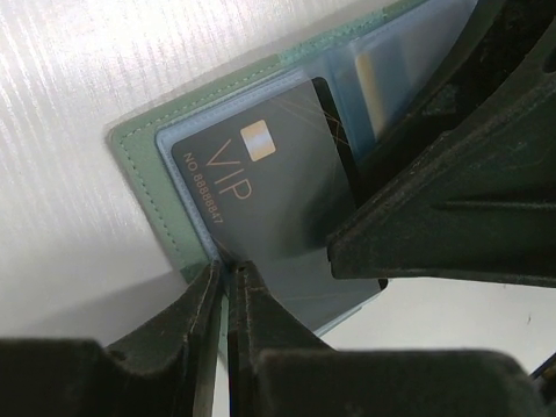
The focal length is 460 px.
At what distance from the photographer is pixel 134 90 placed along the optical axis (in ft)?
0.432

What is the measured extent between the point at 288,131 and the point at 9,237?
89 millimetres

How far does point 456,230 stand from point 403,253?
1.7 centimetres

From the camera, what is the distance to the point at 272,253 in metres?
0.154

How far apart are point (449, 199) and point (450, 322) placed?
0.117 m

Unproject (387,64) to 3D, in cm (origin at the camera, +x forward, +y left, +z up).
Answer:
(16.8, -4.0, 5.2)

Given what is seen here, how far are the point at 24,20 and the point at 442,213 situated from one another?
125mm

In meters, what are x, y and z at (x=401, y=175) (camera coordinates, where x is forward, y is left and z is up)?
(0.136, -0.036, 0.009)

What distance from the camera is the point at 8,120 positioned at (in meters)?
0.116

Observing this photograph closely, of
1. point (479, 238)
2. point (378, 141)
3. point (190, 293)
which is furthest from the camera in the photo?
point (378, 141)

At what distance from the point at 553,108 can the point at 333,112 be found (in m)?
0.065

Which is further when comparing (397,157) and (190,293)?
(397,157)

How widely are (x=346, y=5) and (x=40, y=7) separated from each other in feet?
0.340

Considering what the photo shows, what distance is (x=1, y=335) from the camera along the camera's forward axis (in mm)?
121

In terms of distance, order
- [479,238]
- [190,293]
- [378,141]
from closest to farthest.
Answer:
[190,293], [479,238], [378,141]

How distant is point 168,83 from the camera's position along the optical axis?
0.449 ft

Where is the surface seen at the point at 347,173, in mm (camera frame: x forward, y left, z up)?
(164, -25, 12)

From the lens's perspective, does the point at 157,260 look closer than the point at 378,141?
Yes

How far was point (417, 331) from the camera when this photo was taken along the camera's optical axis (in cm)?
21.2

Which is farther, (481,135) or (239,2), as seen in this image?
(239,2)

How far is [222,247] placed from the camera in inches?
5.77

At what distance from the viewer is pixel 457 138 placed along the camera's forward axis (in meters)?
0.124

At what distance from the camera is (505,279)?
137mm
